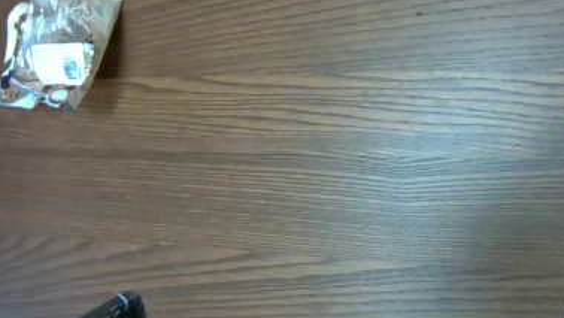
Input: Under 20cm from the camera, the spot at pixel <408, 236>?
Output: No
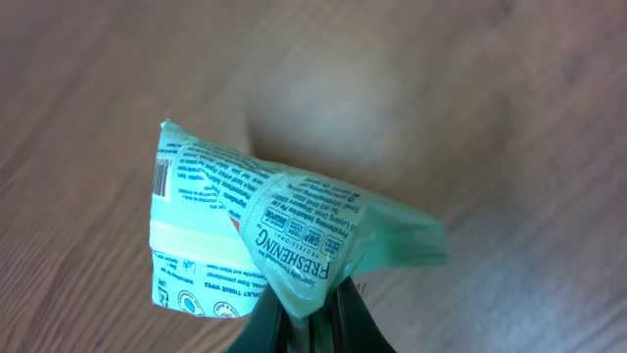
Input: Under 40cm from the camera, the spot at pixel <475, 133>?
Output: Yes
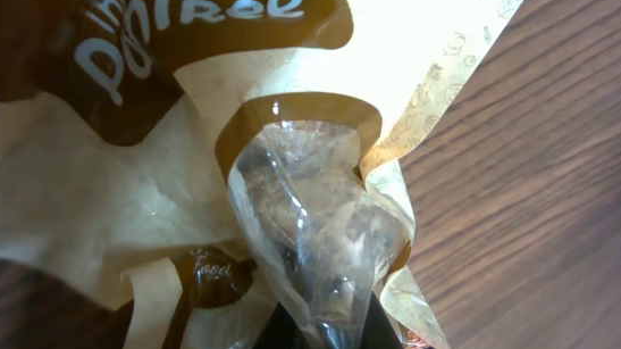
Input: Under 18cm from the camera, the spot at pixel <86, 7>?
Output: Yes
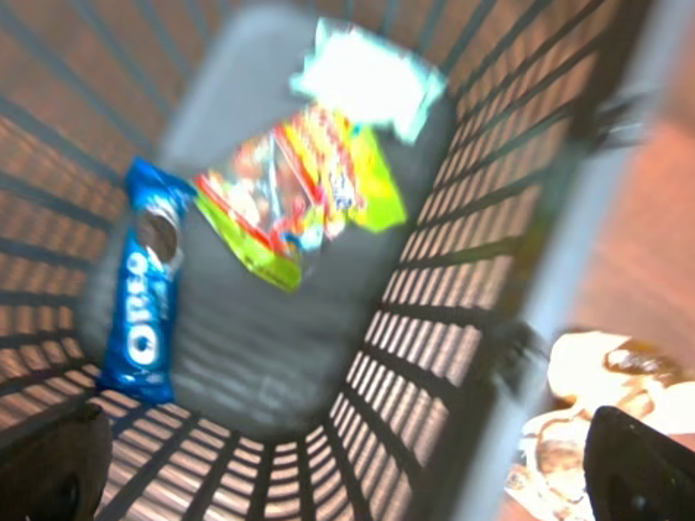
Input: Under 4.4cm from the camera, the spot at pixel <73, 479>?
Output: No
